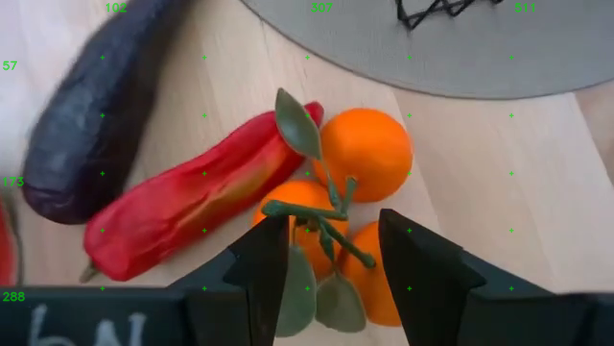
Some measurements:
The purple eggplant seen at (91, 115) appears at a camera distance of 13.3 centimeters.
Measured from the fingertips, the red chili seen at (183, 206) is 6.7 centimeters away.
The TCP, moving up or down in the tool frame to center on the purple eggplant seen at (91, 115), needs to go 3.2 centimeters up.
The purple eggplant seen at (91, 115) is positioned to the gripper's left.
